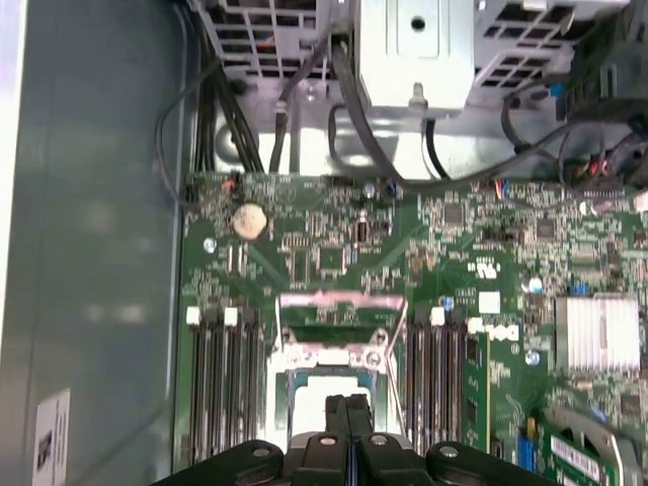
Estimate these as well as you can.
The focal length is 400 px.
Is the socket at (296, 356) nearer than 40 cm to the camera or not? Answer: Yes
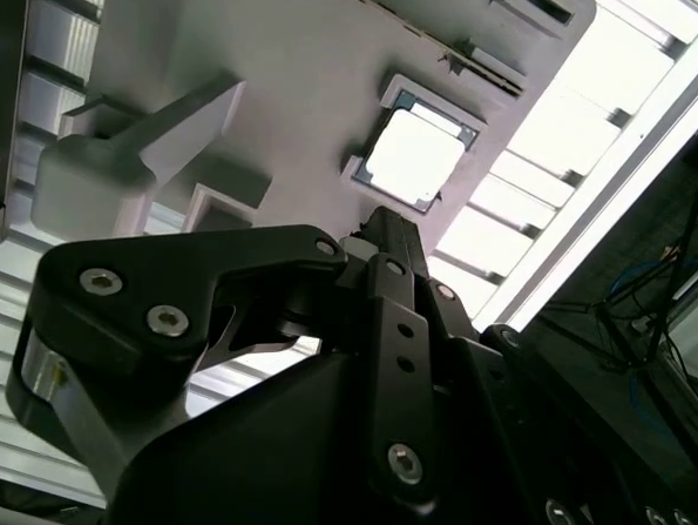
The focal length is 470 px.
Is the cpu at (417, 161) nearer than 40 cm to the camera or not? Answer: Yes
